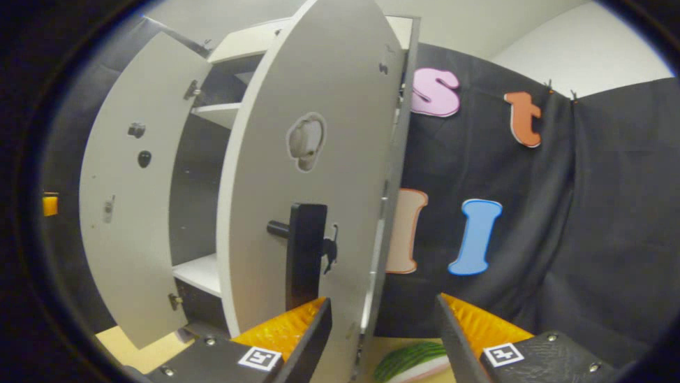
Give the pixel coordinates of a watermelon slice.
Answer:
(414, 363)

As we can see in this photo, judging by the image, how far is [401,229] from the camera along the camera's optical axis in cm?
65.3

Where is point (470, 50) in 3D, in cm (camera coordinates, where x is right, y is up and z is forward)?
(121.2, 169.6, 155.8)

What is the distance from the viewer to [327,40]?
5.95 inches

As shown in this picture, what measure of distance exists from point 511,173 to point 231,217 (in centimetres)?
80.0

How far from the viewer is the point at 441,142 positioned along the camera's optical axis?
635 millimetres

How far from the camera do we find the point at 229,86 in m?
0.531

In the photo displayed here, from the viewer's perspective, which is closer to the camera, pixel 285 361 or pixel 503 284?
pixel 285 361

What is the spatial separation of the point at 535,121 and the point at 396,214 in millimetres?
699

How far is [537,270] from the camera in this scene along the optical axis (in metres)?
0.557

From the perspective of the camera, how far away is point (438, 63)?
645 mm

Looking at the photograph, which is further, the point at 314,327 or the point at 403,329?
the point at 403,329

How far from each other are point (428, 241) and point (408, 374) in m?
0.467

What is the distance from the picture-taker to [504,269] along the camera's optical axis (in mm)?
584

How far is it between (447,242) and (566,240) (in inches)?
20.82

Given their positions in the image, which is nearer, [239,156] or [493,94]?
[239,156]

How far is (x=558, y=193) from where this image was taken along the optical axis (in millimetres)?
529

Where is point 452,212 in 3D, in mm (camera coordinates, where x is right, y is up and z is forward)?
(345, -70, 627)
